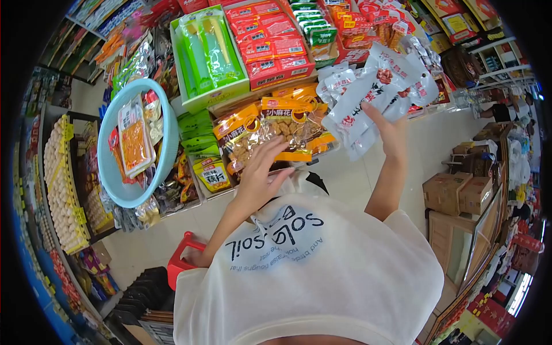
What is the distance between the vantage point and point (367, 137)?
309 millimetres

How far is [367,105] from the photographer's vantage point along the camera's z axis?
10.48 inches

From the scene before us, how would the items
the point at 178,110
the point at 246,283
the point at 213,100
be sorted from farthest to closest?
the point at 178,110 → the point at 213,100 → the point at 246,283

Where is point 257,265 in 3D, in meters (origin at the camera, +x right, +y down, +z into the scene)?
(-0.034, 0.116, 0.221)

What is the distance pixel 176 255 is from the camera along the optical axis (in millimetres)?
1238

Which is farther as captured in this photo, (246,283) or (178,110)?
(178,110)

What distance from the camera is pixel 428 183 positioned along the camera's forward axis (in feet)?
5.056

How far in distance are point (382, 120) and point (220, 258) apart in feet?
1.144

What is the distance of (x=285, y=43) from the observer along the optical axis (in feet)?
1.026

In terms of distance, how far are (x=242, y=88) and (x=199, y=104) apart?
9.9cm

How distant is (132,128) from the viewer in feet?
1.035

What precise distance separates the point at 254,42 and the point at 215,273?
0.456 m

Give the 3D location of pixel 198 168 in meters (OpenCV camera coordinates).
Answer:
(-0.237, -0.030, 0.459)

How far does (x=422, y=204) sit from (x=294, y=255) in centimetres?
225.7

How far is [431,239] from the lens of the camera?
1.601 m

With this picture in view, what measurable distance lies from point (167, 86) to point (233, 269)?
0.522 metres

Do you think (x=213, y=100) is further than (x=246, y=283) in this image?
Yes

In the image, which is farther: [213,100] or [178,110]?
[178,110]

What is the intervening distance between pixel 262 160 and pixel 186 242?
1.460 metres

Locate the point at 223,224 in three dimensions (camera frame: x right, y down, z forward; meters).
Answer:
(-0.127, 0.095, 0.356)

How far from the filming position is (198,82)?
12.80 inches

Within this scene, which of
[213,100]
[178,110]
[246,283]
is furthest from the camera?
[178,110]

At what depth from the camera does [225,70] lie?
1.069 ft
